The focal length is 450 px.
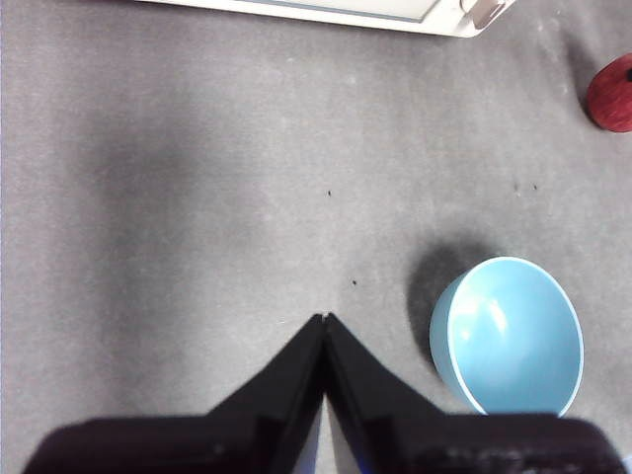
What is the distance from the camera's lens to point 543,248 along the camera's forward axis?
16.44 inches

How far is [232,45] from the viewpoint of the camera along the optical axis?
351 millimetres

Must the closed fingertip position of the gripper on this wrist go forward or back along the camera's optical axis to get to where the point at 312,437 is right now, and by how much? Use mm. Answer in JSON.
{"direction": "back", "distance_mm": 20}

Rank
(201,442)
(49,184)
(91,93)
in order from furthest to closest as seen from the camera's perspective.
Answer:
(91,93) > (49,184) > (201,442)

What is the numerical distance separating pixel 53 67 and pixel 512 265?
0.35 m

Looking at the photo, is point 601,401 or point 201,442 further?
point 601,401

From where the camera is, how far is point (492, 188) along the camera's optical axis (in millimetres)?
412

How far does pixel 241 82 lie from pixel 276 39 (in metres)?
0.05

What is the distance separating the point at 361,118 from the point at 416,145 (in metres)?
0.05

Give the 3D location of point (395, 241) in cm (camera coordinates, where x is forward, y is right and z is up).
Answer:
(36.3, 5.8, -0.3)

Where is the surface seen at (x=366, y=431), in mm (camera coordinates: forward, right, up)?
(69, 7, -30)

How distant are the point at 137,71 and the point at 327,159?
0.494ft

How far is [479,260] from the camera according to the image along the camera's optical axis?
0.39 m

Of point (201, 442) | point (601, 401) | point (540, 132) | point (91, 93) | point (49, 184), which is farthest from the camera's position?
point (540, 132)

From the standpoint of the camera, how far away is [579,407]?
393 mm

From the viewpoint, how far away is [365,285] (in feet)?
1.13

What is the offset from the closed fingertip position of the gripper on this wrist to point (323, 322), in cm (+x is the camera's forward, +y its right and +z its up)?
(0.0, -0.1, 0.6)

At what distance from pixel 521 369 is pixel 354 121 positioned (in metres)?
0.24

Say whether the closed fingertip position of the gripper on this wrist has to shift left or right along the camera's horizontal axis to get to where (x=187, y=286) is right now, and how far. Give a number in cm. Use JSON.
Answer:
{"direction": "left", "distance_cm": 9.2}

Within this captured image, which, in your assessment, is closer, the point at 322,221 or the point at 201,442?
the point at 201,442

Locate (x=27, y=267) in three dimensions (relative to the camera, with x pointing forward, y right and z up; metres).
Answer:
(0.269, -0.177, -0.018)

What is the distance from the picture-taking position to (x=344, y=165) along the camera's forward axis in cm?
36.2

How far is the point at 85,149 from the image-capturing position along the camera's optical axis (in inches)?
11.64

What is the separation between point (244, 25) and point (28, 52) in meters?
0.15

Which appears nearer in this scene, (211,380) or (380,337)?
(211,380)

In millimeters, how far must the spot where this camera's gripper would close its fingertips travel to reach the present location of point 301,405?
36

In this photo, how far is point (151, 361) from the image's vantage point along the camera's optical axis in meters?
0.28
